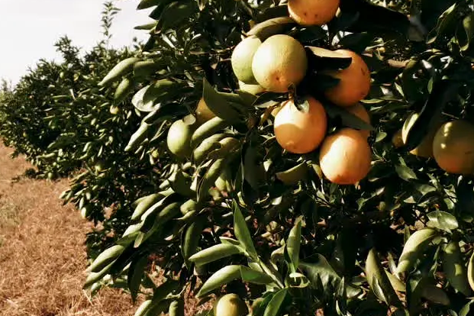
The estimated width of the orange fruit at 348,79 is 6.7 cm.
